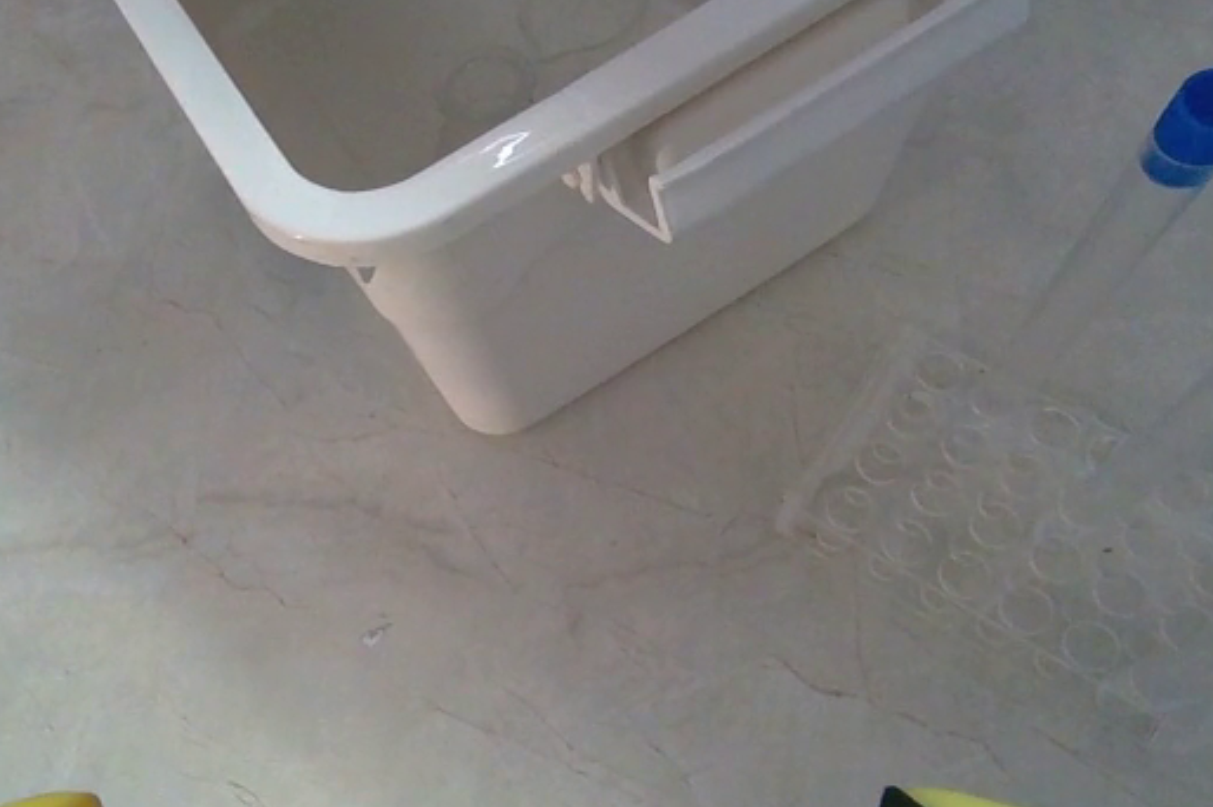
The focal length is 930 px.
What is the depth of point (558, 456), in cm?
35.0
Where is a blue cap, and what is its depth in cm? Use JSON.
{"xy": [1197, 121], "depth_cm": 17.5}
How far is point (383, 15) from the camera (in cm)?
44.1
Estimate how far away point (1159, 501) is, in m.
0.303
